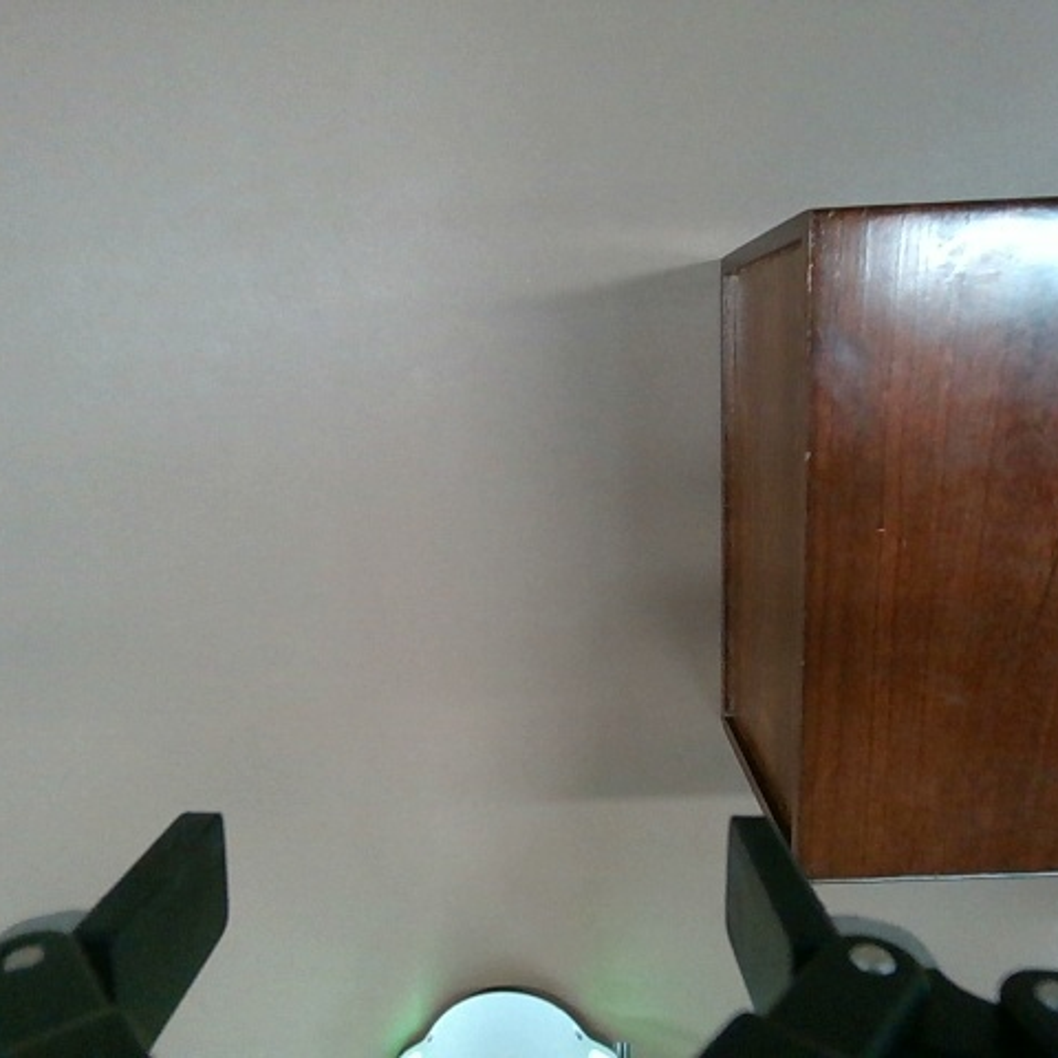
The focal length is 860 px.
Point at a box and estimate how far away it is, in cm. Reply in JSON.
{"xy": [1006, 530], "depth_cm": 41.5}
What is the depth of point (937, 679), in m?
0.431
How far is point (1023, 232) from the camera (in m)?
0.387
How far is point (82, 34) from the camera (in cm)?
57.4
